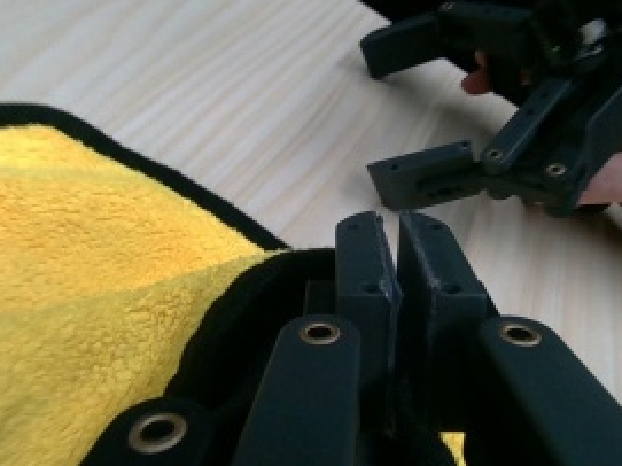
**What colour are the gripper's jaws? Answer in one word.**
Black

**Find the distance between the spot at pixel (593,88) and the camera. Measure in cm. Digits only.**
17.3

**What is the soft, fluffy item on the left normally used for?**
Cleaning and drying surfaces

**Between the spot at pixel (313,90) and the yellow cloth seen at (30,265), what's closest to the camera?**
yellow cloth seen at (30,265)

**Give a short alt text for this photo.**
Two robot grippers near a cloth on a table

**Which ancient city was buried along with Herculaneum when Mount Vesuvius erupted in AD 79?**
Pompeii was buried in the eruption of Mount Vesuvius.

